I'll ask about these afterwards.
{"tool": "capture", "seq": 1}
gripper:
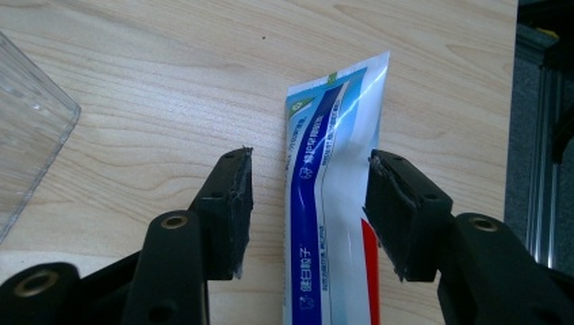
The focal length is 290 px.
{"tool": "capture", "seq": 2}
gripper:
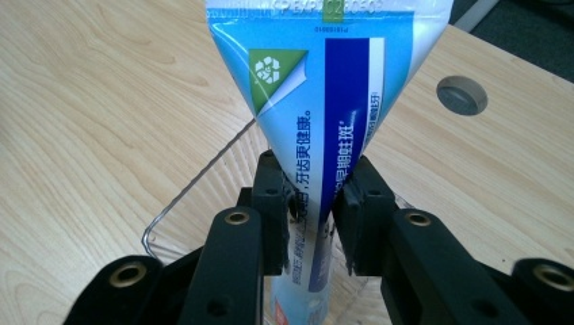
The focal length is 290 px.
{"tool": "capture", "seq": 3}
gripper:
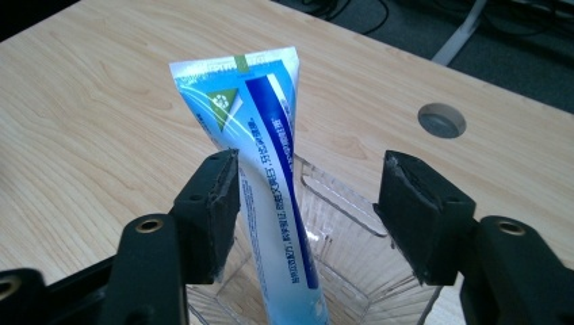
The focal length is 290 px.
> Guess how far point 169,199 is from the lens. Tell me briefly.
Estimated at 27.1 centimetres.
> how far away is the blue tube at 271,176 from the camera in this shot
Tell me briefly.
Maybe 12.0 centimetres.
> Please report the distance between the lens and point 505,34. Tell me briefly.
Maybe 138.1 centimetres.
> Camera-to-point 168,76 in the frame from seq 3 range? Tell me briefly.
Estimated at 36.1 centimetres.
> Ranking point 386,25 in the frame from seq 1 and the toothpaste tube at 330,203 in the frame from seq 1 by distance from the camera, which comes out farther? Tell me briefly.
That would be point 386,25 in the frame from seq 1.
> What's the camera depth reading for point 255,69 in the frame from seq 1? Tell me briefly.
About 16.5 centimetres.
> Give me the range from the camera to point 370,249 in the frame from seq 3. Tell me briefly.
Its depth is about 16.8 centimetres.
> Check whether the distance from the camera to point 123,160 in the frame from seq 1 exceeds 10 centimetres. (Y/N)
Y.
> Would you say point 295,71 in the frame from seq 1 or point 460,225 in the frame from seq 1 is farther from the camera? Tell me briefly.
Point 295,71 in the frame from seq 1 is farther.
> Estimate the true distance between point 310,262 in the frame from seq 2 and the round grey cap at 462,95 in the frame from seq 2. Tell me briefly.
~27.4 centimetres
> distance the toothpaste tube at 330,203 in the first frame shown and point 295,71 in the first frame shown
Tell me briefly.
Roughly 8.6 centimetres.
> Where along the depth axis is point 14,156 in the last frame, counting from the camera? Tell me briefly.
Its depth is about 30.5 centimetres.
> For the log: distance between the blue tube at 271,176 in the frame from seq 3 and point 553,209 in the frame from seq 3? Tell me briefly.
About 27.9 centimetres, straight-line.
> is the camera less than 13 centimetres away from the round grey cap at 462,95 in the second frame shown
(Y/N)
N.
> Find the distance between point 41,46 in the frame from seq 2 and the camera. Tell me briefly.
About 32.2 centimetres.
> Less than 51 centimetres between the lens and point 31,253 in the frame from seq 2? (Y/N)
Y.
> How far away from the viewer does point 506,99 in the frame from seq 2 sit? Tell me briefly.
About 28.9 centimetres.
